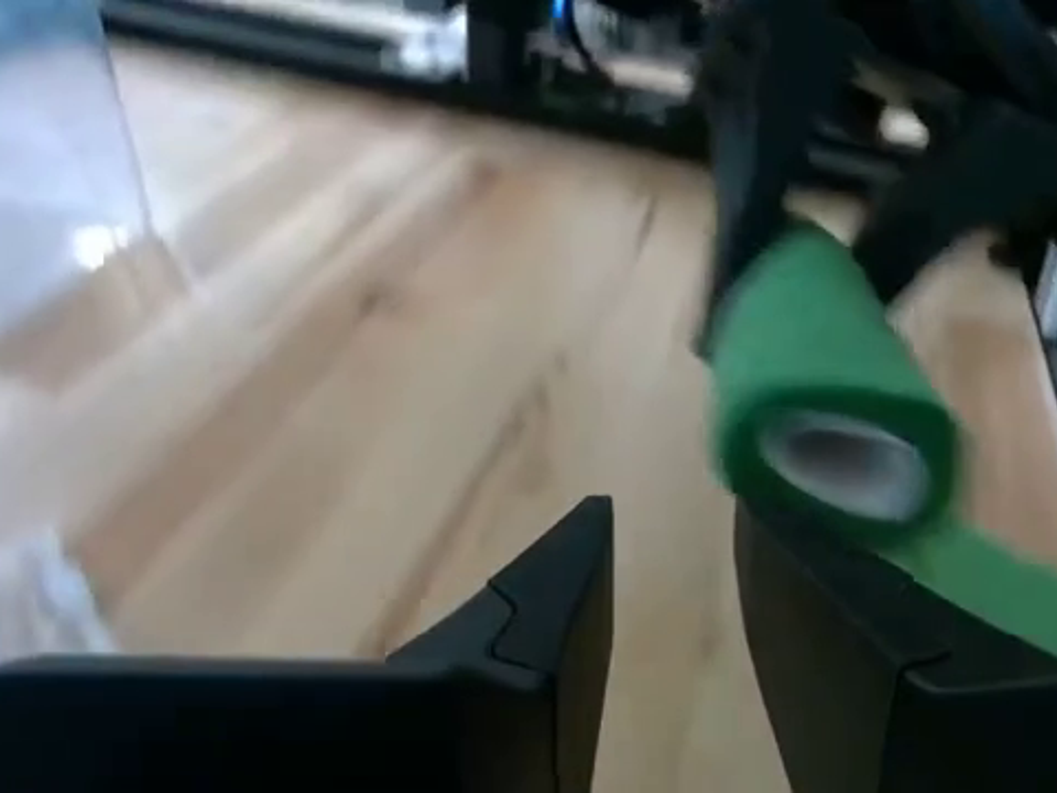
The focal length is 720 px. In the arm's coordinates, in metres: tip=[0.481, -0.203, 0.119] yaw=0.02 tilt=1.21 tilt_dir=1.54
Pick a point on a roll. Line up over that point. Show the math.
Roll: at (835, 397)
Going straight down, the gripper lands: below the picture
Offset right in the picture ≈ 0.023 m
Offset up in the picture ≈ 0.012 m
Picture right, in the arm's axes = (cos(yaw), sin(yaw)) = (cos(0.02), sin(0.02)) = (1.000, 0.020)
Picture up, in the arm's axes = (-sin(yaw), cos(yaw)) = (-0.020, 1.000)
Move = offset right · picture right + offset up · picture up = 0.023 · (1.000, 0.020) + 0.012 · (-0.020, 1.000) = (0.023, 0.012) m
New position = tip + move = (0.481, -0.203) + (0.023, 0.012) = (0.504, -0.191) m
Length of the move = √(0.023² + 0.012²) = 0.026 m
Lined up before the move (within 0.02 m)? 0.026 ≥ 0.02, so no
